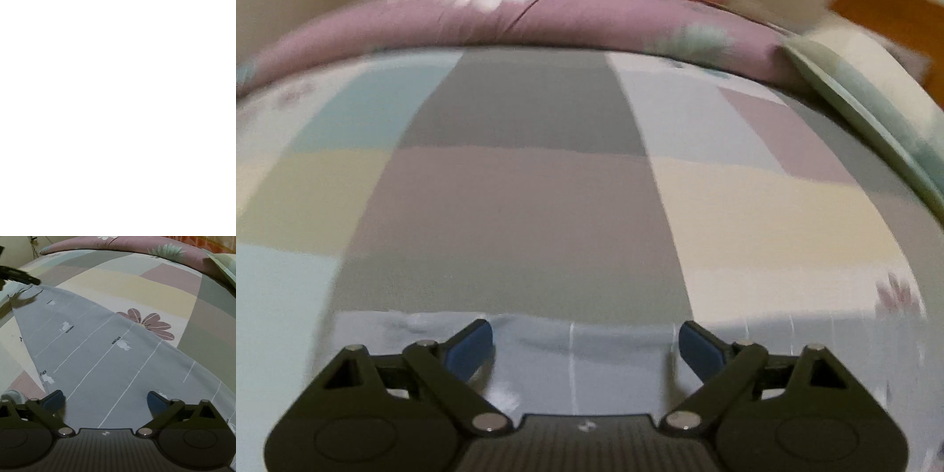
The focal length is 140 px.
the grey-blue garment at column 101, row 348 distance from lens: 7.4 inches
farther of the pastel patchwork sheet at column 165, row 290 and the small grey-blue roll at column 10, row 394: the pastel patchwork sheet
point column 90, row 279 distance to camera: 13.0 inches
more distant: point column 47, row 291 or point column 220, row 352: point column 47, row 291
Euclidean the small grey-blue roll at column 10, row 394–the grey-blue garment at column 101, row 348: 5.6 inches
